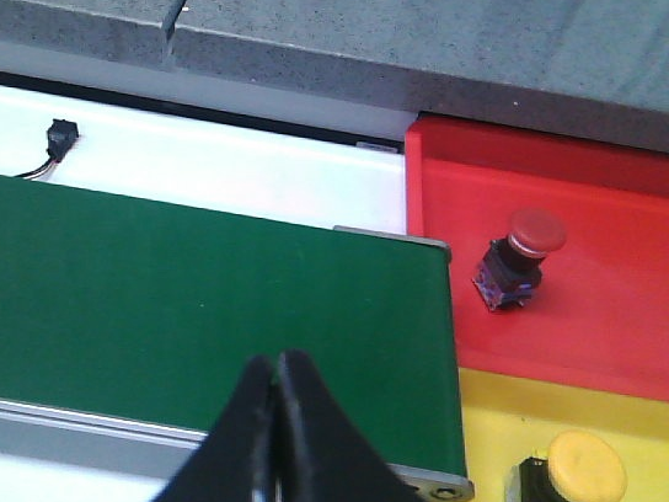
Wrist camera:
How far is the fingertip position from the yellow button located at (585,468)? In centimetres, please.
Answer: Approximately 24.0 centimetres.
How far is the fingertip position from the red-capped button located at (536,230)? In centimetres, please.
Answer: Approximately 32.1 centimetres.
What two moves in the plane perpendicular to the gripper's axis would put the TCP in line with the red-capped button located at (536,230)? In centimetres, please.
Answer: Right by 16.9 centimetres / down by 6.2 centimetres.
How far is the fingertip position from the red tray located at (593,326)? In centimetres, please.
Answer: Approximately 39.0 centimetres.
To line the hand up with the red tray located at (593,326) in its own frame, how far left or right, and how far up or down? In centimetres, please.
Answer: Right by 22.8 centimetres / down by 14.2 centimetres.
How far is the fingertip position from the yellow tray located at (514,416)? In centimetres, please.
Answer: Approximately 31.3 centimetres.
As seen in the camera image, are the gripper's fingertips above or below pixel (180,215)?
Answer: Below.
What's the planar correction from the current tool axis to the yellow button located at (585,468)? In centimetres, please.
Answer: Right by 14.8 centimetres / down by 13.5 centimetres.
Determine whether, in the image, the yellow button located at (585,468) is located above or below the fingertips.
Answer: Below.
